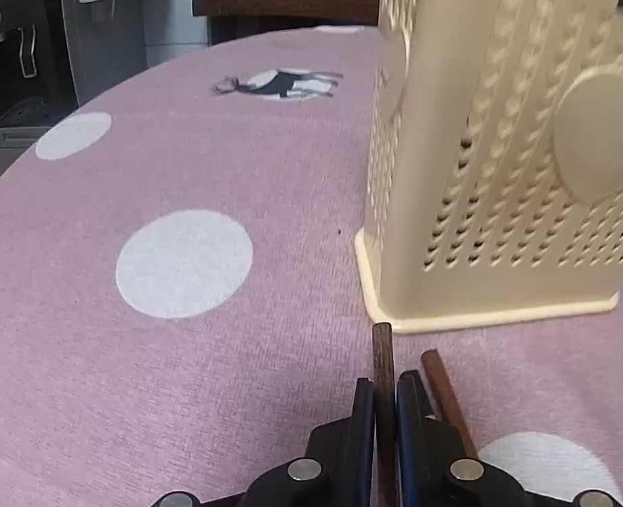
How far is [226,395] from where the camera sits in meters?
0.148

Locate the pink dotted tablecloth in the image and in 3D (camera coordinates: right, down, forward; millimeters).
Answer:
[114, 372], at (-83, 46, 154)

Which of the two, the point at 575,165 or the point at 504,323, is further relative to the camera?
the point at 504,323

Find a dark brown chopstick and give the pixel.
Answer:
(383, 351)

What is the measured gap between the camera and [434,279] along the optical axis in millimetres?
145

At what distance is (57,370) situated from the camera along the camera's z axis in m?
0.153

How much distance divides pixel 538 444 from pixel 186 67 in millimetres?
414

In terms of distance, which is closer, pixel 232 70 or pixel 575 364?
pixel 575 364

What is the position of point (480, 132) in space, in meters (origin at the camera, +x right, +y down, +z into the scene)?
(0.042, -0.032, 0.098)

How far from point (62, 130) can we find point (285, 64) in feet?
0.692

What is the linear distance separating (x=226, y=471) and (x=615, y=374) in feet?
0.556

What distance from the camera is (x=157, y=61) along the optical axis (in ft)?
2.760

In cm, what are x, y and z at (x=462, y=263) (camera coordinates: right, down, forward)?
(5.3, 0.3, 14.0)

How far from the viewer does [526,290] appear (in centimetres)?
15.5

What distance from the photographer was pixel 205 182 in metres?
0.238

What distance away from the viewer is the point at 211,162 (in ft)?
0.827

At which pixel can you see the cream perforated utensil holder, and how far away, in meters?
(554, 155), 0.103 meters

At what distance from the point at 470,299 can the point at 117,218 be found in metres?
0.189

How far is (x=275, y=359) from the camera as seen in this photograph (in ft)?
0.520

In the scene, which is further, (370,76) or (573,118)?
(370,76)
